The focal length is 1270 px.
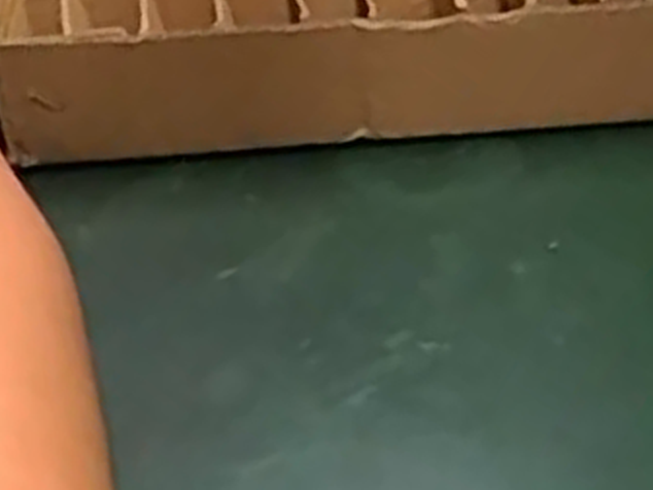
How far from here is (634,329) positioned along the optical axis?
1.271 feet

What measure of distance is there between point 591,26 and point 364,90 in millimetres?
85

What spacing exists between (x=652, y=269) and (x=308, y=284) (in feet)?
0.37

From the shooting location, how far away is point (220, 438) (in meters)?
0.36

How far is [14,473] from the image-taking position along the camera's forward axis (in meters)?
0.27

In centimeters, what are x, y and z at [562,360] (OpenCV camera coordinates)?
(6.9, 3.3, 37.7)

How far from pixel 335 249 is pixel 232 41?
0.273 feet

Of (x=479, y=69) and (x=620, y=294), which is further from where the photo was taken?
(x=479, y=69)

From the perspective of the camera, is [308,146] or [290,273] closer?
[290,273]

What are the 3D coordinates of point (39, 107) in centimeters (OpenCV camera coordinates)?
(-10.6, -5.1, 46.4)

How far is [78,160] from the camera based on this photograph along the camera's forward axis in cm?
47.3

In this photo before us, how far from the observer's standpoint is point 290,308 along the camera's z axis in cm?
40.3

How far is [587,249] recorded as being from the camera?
42.2cm

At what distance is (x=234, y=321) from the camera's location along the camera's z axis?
0.40 meters

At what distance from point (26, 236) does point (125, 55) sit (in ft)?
0.43

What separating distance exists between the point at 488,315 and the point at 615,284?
0.145 feet

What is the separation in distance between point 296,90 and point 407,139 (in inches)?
1.87

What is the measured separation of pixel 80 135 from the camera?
0.47 metres

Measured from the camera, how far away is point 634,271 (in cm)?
41.3

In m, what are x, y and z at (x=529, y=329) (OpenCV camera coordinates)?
(0.061, 0.025, 0.389)
